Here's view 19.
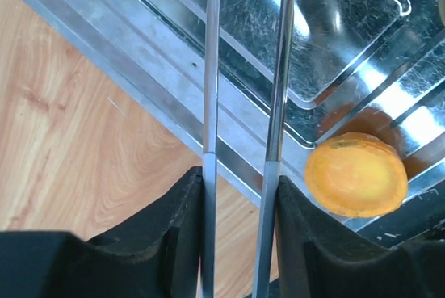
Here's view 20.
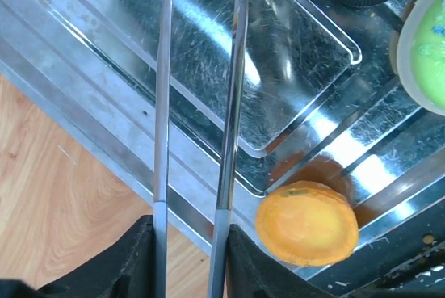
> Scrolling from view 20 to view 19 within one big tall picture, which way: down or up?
down
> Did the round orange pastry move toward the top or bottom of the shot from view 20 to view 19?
top
